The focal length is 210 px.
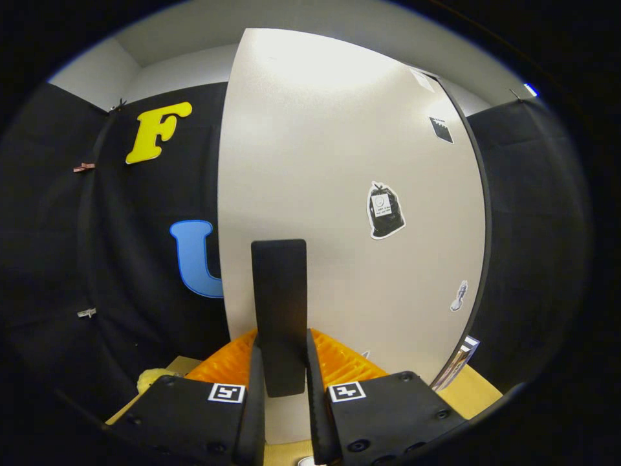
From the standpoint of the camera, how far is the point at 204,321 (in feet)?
2.038

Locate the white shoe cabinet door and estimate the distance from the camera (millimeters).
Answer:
(347, 194), 178 millimeters

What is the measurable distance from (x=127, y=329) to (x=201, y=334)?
36.1cm

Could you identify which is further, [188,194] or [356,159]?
[188,194]

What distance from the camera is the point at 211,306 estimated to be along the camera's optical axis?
629mm

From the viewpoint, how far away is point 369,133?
0.183m

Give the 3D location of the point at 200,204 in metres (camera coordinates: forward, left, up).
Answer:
(0.643, 0.367, 0.116)

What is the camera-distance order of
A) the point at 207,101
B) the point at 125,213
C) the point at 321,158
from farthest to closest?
the point at 207,101 > the point at 125,213 > the point at 321,158

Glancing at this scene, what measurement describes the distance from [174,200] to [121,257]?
34.2 centimetres

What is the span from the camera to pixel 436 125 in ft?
0.707

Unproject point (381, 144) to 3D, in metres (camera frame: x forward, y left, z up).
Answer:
(0.187, -0.072, 0.101)

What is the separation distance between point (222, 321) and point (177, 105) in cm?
103.3

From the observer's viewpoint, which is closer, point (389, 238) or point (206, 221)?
point (389, 238)

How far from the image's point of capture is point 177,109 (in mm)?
615

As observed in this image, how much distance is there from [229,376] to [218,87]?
107.2 centimetres

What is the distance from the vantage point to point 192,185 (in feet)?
2.092

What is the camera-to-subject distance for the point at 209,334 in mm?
624

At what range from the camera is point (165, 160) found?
613mm
